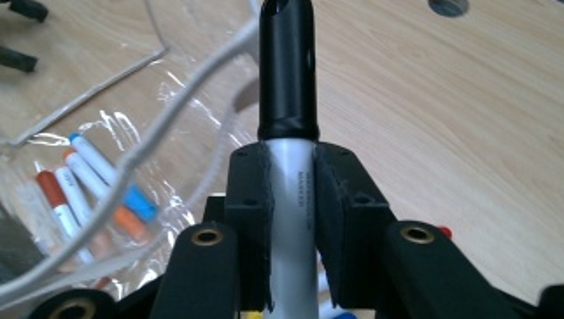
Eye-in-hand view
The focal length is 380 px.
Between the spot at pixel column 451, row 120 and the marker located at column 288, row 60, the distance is 0.348 m.
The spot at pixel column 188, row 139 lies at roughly 0.391 m from the camera.
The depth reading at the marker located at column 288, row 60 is 0.104 m.
